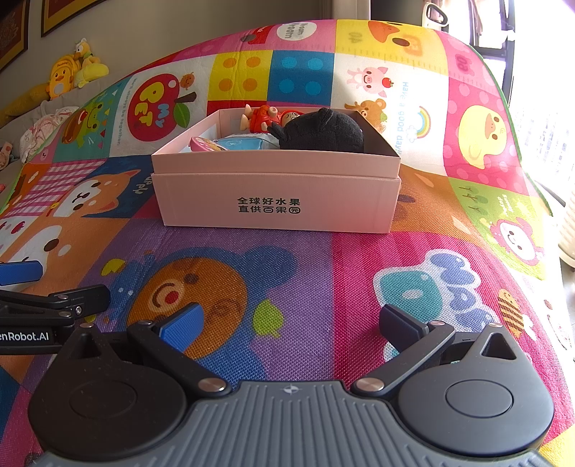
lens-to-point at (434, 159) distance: 0.386 m
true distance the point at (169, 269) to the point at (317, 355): 0.123 m
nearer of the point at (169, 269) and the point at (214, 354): the point at (214, 354)
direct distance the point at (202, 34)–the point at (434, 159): 1.192 m
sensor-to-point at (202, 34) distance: 0.925 m
